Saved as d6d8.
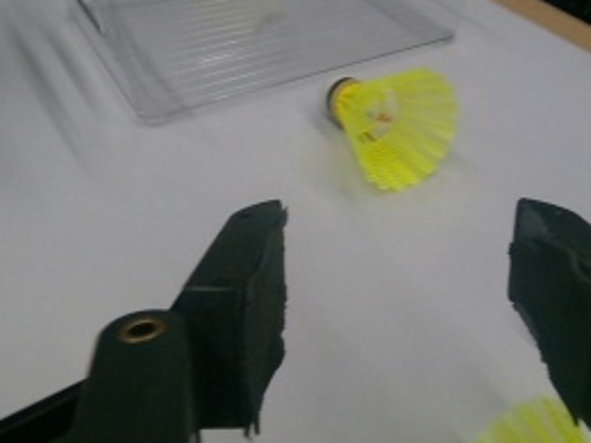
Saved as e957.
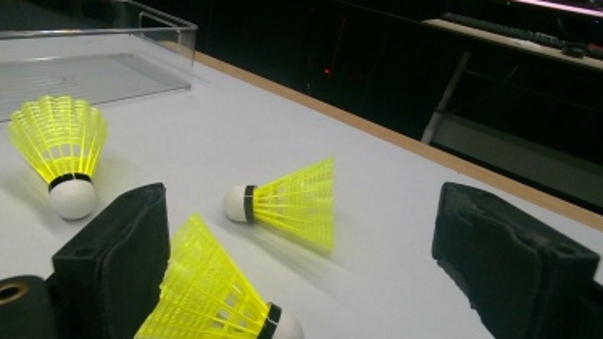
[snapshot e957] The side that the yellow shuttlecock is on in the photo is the left.
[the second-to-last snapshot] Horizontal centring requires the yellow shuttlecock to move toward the left.
